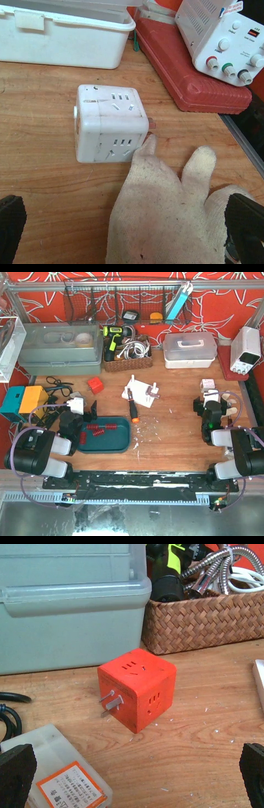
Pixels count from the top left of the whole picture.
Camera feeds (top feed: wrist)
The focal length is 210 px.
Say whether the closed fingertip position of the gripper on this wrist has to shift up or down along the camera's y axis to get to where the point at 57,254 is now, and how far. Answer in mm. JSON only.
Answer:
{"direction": "down", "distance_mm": 53}

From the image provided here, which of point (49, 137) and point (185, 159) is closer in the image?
point (49, 137)

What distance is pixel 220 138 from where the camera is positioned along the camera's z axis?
0.934ft

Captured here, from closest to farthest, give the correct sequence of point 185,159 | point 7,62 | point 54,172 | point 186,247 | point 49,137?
point 186,247
point 54,172
point 49,137
point 185,159
point 7,62

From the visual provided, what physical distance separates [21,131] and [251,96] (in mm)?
312

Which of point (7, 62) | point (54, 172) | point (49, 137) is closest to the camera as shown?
point (54, 172)

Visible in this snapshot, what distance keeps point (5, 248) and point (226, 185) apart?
0.698 ft

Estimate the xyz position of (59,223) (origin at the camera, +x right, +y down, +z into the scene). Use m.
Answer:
(-0.055, 0.070, 0.161)

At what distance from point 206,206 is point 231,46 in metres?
0.197

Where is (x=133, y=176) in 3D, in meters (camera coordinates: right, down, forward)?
(0.001, 0.037, 0.178)

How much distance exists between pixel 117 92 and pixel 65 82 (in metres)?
0.115

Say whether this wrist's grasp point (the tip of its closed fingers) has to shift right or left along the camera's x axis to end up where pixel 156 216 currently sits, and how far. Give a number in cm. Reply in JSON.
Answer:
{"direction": "right", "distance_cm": 2.2}

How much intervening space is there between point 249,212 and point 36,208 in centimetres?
14.8

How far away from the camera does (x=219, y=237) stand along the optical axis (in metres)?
0.171

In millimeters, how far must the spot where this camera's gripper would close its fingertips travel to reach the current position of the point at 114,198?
97

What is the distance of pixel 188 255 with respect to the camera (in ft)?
0.512

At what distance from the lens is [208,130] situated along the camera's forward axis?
11.39 inches

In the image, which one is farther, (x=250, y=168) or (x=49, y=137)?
(x=250, y=168)

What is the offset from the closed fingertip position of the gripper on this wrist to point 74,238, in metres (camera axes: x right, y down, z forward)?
(-0.040, 0.047, 0.061)

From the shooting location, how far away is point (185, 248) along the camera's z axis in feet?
0.523

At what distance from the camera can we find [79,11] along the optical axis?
0.254 m

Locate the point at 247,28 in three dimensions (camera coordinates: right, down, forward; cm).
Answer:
(13.5, -12.2, 25.4)

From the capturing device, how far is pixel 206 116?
309 mm

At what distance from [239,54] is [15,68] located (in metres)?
0.291

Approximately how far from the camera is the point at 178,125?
280 millimetres

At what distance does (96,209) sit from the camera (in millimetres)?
176

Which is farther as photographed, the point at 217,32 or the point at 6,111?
the point at 217,32
